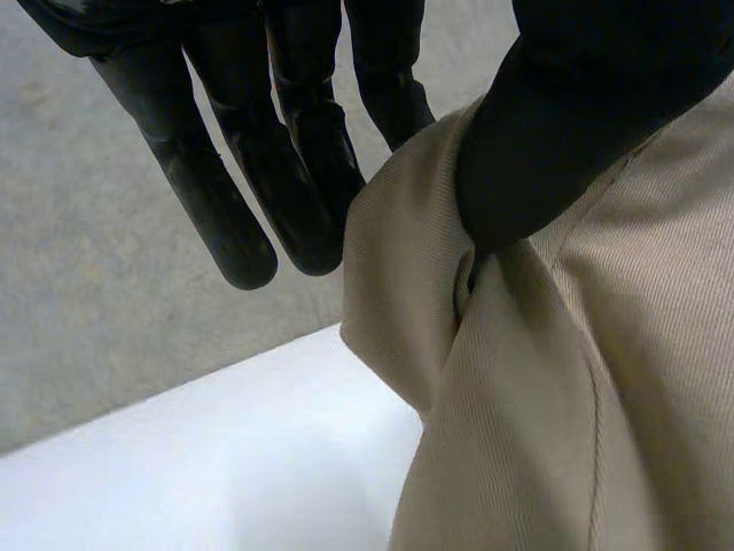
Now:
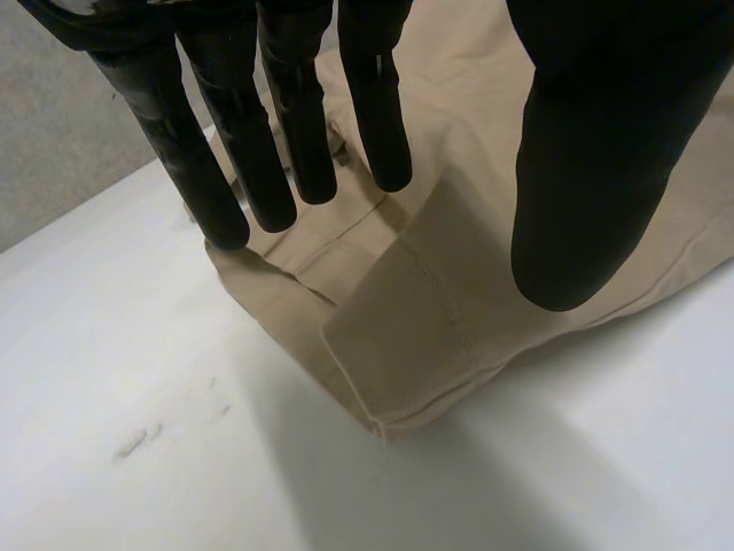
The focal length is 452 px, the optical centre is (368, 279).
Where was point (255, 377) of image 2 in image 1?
out of view
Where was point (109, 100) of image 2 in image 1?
[164, 321]
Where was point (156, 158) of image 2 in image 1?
[193, 381]
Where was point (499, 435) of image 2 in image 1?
out of view
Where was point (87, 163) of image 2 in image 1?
[123, 376]
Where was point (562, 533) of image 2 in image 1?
out of view
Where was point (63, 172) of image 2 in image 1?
[96, 383]
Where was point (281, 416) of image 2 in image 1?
out of view
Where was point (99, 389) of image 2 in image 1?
out of view
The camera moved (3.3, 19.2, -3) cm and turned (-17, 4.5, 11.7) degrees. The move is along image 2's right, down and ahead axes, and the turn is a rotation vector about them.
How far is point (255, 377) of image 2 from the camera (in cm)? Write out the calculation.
Same point in image 1: out of view, so can't triangulate
Depth by eye: about 22.6 cm
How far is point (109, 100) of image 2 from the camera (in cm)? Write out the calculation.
Same point in image 1: (164, 321)
Lens distortion: small
Without the rotation = (164, 321) rotated by (17, -4.5, -11.7) degrees = (119, 232)
Disparity in y = 232 - 100 = 132 px
Pixels from centre = 232 - 279 = -47 px
Depth = (focal length * move down - pixels from centre * move ahead) / disparity = (452 * 19.2 - (-47) * (-3)) / 132 = (8678.4 - 141) / 132 = 8537.4 / 132 = 64.7 cm
